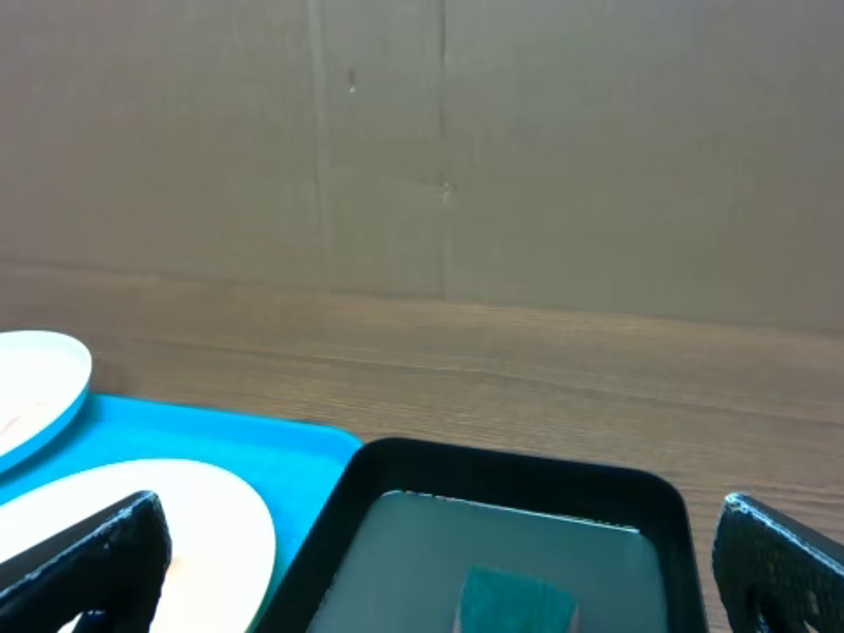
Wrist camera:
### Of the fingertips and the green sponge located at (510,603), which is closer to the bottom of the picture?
The green sponge located at (510,603).

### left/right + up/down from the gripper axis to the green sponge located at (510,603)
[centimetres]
Right by 3.3 cm and down by 15.7 cm.

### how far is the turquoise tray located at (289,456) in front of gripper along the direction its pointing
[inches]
Around 9.9 in.

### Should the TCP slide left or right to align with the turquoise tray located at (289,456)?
Left.

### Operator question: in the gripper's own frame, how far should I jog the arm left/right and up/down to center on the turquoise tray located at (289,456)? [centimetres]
Left by 10.7 cm and down by 18.7 cm.

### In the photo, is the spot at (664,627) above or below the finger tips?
Below.

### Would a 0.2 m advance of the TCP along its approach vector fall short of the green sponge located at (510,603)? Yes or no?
No.

